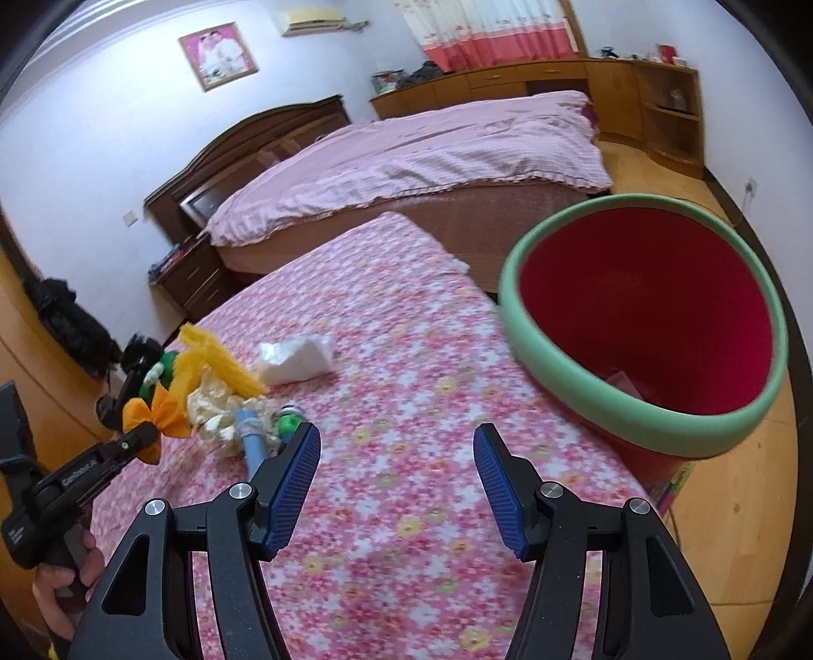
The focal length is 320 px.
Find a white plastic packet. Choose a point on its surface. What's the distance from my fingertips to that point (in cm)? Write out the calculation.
Where the fingertips would meet: pixel (402, 434), depth ≈ 12.9 cm
White plastic packet: pixel (303, 358), depth ≈ 22.8 cm
Ahead = object depth - fingertip depth = 22.8 - 12.9 = 9.9 cm
Right of the fingertips ≈ -7.3 cm
Down from the fingertips ≈ -2.8 cm
Total distance = sqrt(ahead^2 + right^2 + down^2) = sqrt(9.9^2 + (-7.3)^2 + (-2.8)^2) = 12.6 cm
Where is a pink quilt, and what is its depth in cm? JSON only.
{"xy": [540, 136], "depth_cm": 60.2}
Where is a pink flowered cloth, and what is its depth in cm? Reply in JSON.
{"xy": [396, 562], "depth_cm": 12.9}
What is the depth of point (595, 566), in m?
0.091
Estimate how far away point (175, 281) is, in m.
1.465
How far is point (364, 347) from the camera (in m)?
0.245
